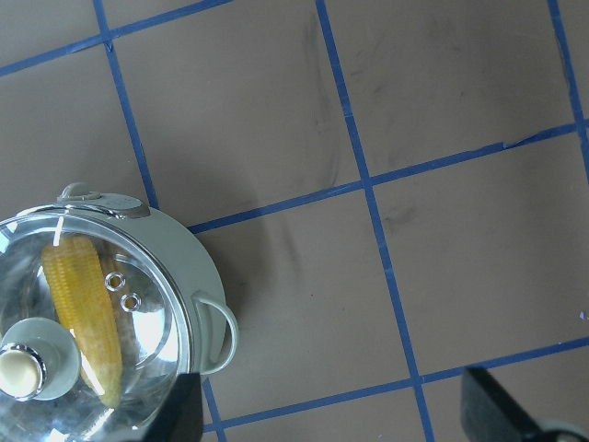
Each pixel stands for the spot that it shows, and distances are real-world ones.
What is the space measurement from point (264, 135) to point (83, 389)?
324mm

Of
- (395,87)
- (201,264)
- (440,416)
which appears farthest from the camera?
(440,416)

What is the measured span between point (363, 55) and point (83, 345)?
415 mm

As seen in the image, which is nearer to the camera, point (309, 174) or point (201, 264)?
point (201, 264)

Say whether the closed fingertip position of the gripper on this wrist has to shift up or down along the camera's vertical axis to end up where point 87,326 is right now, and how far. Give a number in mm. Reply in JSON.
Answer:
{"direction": "down", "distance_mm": 46}

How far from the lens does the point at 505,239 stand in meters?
0.471

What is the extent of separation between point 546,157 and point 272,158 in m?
0.298

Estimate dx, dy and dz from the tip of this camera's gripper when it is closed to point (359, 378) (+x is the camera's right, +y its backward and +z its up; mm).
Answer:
(58, -337, -127)

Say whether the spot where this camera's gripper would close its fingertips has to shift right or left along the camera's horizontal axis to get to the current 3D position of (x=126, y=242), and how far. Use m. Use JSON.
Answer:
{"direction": "left", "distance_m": 0.158}

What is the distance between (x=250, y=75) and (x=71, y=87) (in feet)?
0.684

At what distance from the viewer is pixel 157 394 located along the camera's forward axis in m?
0.409

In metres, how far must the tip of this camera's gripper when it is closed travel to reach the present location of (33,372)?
0.269

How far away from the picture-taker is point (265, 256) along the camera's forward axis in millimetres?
491

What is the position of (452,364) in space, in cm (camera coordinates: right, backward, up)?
(17.5, -48.8, -16.8)

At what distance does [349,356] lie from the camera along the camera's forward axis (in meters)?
0.495

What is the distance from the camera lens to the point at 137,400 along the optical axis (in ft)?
1.401

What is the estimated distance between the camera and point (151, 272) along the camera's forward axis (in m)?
0.366

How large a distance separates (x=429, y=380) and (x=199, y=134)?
38.7 cm

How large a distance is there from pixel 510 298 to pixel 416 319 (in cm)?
10.7

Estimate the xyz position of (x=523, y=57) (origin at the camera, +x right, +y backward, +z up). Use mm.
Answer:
(238, -451, 171)

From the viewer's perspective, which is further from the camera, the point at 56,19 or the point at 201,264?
the point at 56,19

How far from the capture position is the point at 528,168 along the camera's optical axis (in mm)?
462

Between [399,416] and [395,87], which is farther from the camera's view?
[399,416]

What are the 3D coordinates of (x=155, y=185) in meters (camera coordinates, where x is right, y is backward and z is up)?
(-0.166, -0.491, 0.038)

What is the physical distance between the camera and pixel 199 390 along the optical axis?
139 mm

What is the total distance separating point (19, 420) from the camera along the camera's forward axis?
402 mm

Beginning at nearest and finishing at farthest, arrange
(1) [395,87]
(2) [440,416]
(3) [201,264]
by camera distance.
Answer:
1. (3) [201,264]
2. (1) [395,87]
3. (2) [440,416]
